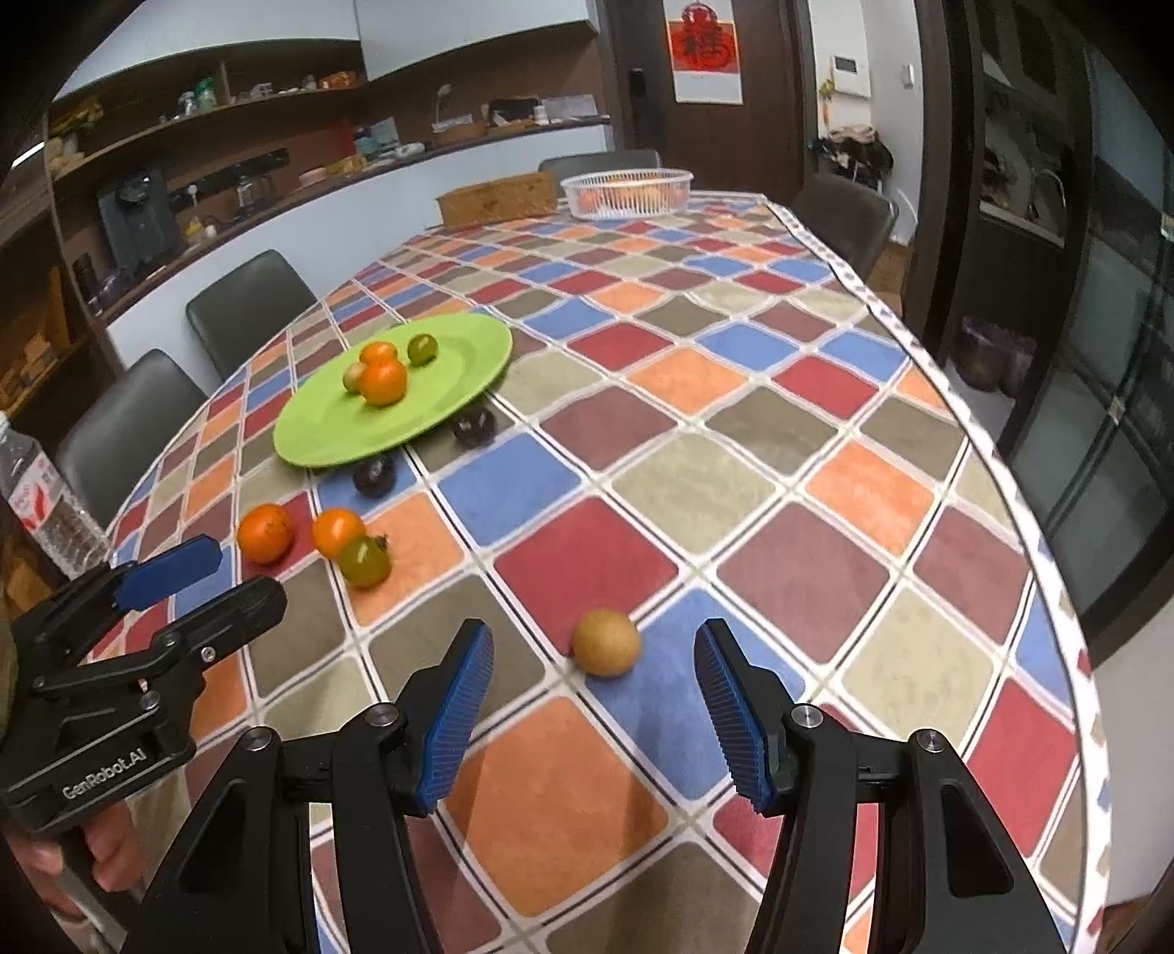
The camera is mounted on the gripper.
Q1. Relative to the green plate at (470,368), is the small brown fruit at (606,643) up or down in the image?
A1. Down.

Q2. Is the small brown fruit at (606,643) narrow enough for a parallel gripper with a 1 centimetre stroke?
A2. Nope.

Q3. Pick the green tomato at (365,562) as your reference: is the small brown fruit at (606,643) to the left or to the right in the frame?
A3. Right.

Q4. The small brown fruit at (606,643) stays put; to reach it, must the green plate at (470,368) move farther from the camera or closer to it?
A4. Closer.

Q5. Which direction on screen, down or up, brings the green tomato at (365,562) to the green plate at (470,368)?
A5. Up.

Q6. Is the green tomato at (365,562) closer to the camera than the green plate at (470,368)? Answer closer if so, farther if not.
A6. Closer.

